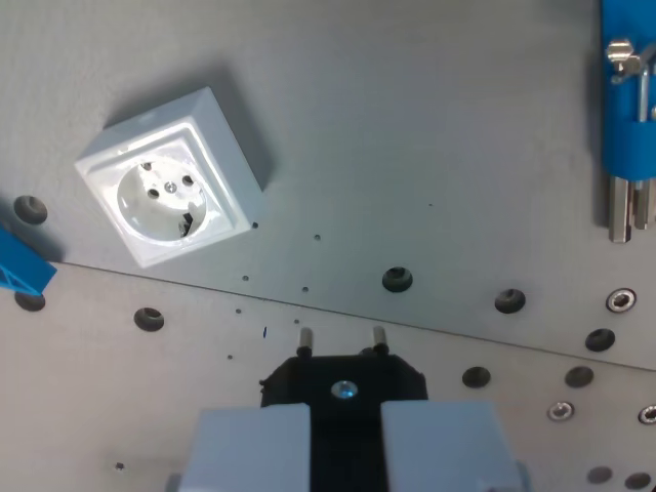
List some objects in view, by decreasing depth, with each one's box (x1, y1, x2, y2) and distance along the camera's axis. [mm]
1. metal screw: [547, 402, 574, 421]; 425 mm
2. metal screw: [606, 288, 637, 314]; 382 mm
3. blue plastic part: [0, 228, 56, 295]; 333 mm
4. blue plastic part: [602, 0, 656, 181]; 310 mm
5. white power socket: [76, 88, 263, 268]; 302 mm

